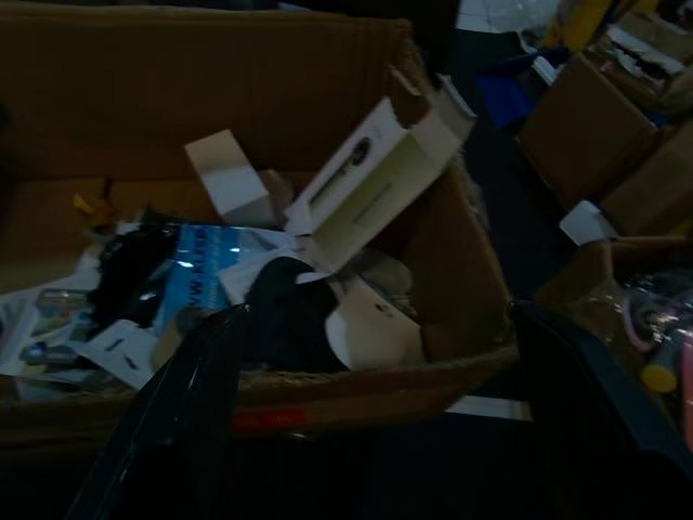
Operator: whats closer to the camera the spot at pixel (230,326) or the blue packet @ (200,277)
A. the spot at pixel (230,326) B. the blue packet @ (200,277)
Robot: A
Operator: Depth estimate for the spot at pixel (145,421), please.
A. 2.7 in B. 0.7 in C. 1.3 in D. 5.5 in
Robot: A
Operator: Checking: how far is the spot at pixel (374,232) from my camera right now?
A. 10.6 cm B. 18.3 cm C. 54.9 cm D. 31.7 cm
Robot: D
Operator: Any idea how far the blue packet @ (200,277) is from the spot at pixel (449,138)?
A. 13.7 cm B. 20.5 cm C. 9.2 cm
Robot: B
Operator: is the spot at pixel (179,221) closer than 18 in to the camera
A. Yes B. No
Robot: A
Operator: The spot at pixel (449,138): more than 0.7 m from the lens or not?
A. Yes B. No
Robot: B
